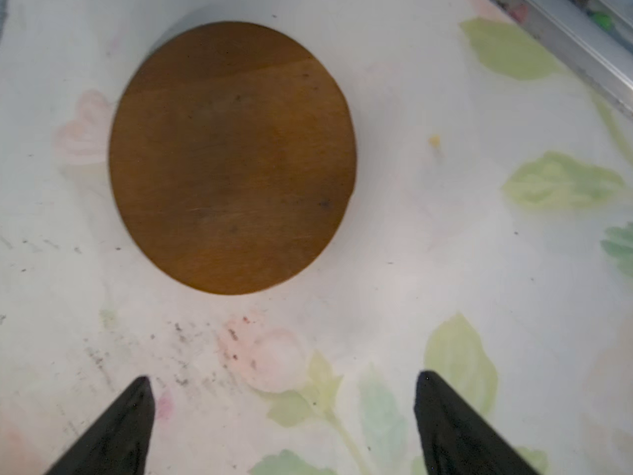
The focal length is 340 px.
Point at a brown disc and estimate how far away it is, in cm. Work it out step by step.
Position in the image: (234, 142)
Endpoints: (185, 283), (278, 32)
Apparent size = sqrt((278 - 185)**2 + (283 - 32)**2) = 268 px
Real size ~ 11.1 cm
Depth = focal length * real size / apparent size = 340 * 11.1 / 268 = 14.1 cm
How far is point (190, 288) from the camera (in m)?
0.17
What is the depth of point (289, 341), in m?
0.16
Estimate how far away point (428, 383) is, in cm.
8.1
